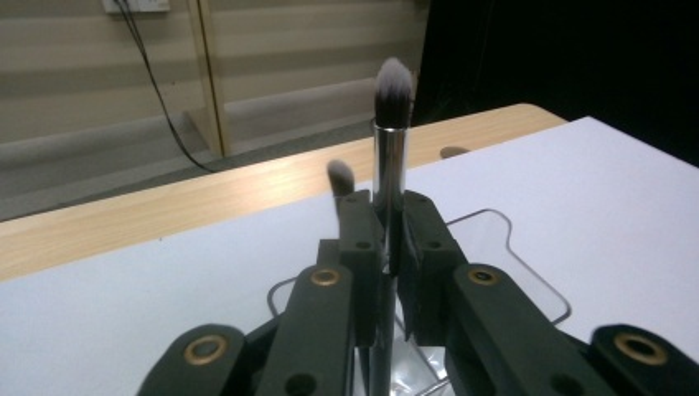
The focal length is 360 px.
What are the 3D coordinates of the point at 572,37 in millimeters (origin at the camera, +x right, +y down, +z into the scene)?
(657, -469, 1037)

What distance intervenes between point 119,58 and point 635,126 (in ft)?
4.920

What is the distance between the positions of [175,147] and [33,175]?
46.3cm

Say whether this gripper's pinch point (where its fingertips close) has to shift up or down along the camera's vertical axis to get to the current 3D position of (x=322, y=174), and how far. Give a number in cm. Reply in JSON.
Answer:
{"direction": "up", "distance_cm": 3.3}

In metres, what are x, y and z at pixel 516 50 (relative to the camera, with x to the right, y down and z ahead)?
(0.579, -0.505, 1.220)

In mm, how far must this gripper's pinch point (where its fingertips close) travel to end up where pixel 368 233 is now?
28

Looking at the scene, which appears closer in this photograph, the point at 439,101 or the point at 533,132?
the point at 533,132

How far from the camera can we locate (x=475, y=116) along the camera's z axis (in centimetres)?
55.3

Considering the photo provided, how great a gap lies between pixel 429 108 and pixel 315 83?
0.502 metres

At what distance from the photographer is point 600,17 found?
37.65 inches

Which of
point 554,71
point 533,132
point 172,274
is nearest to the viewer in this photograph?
point 172,274

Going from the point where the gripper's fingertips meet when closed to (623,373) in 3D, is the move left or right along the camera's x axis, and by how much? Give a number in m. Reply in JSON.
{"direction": "right", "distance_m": 0.029}

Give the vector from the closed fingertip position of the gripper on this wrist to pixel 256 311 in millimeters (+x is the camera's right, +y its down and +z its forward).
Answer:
(-73, 70, 128)

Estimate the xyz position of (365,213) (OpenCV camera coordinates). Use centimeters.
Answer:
(0.4, 0.4, 9.6)

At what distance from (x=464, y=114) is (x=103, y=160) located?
4.742ft

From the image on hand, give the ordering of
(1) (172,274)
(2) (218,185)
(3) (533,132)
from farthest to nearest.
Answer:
(3) (533,132), (2) (218,185), (1) (172,274)

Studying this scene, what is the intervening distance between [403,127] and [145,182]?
1.510 m

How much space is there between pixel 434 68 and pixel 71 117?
1.237 meters

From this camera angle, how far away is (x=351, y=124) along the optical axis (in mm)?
1851

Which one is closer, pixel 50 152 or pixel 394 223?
pixel 394 223

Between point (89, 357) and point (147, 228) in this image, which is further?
point (147, 228)

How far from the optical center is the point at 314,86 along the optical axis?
1.567 metres

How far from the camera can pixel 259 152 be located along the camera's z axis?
1597 mm

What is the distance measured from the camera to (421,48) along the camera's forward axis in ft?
5.772

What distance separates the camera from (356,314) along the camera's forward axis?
82 mm

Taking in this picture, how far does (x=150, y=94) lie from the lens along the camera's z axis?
119.9 cm

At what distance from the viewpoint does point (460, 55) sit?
134.3 centimetres
